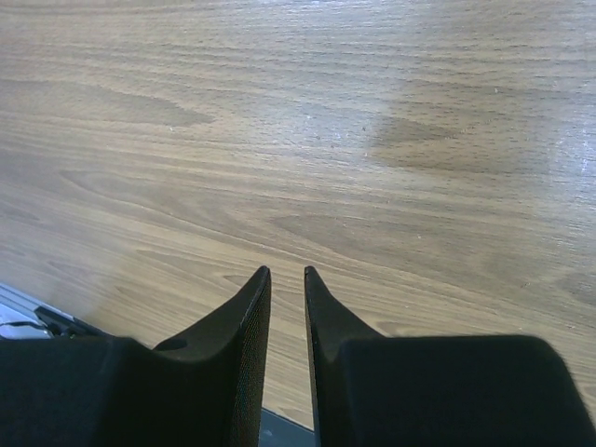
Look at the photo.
Of the two, point (482,380) and point (387,61), the one nearest the camera is point (482,380).
The distance from the camera to point (35,20) is 23.7 centimetres.
Point (241,170) sits 22.7 centimetres from the camera.
The offset in depth of point (102,15) relative to point (543,293) is 2.9 centimetres.
In this image, the depth of point (390,84) is roughly 16.1 centimetres.
Straight-line distance, point (35,20) to point (102,15): 6.4 centimetres.
The distance from point (390,84) to point (241,170) is 10.5 centimetres.
